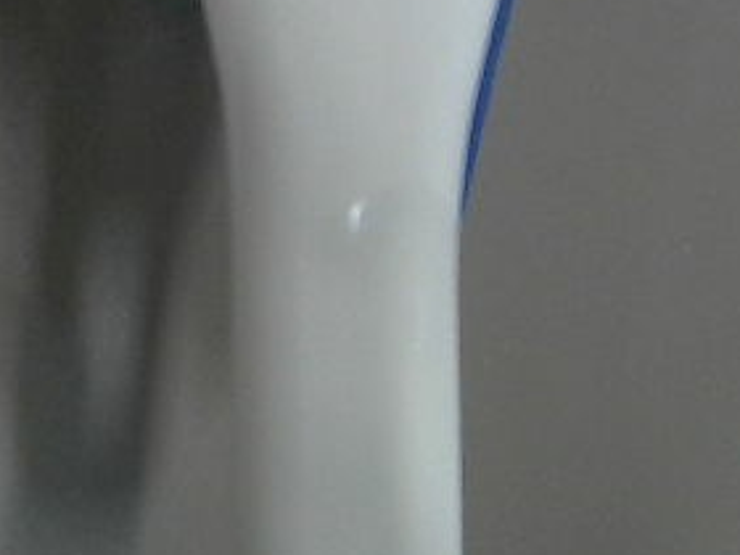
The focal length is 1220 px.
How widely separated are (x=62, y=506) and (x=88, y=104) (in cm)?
7.0

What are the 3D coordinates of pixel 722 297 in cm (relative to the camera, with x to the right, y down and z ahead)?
(7.3, 0.4, 26.8)

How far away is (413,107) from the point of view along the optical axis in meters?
0.107

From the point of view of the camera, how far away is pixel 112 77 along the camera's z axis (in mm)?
177

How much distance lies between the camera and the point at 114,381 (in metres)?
0.199

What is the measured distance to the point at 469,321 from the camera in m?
0.234

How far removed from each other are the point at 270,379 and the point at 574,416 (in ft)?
0.515

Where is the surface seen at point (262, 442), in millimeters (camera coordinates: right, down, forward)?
(-10, 15, 113)

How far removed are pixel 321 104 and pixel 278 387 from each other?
2.6 centimetres

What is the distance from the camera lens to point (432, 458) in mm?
115

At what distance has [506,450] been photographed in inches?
9.94

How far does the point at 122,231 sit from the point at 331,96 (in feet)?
0.299

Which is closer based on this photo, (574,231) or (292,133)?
(292,133)

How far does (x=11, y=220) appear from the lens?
0.586 ft

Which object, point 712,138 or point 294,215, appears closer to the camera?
point 294,215

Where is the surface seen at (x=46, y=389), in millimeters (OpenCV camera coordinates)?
(-52, 18, 193)

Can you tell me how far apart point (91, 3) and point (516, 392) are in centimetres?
12.0

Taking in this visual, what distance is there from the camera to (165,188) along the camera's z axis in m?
0.189

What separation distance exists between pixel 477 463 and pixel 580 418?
2.5 centimetres

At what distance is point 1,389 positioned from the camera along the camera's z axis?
0.189 m

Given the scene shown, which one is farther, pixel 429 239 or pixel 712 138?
pixel 712 138
